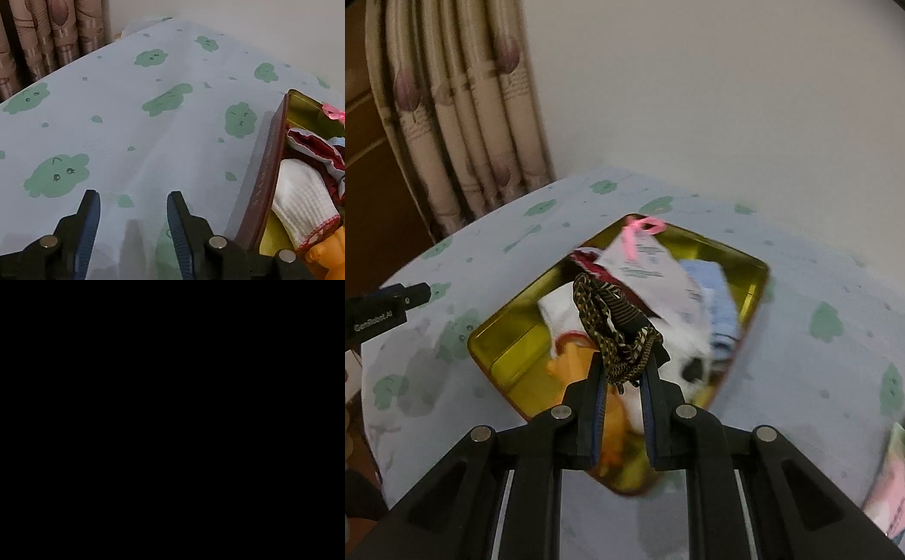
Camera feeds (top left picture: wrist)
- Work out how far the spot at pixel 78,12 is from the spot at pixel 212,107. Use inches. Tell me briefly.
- Looks like 20.5 in.
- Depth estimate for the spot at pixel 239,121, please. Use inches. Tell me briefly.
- Estimated at 11.6 in.
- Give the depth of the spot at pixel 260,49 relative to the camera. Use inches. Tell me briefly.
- 17.7 in.
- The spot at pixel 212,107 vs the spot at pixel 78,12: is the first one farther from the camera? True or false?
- false
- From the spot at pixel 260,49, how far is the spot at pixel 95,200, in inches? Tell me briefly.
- About 18.2 in, straight-line.
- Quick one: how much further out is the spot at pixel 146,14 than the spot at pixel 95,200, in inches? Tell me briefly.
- Depth difference is 18.1 in.
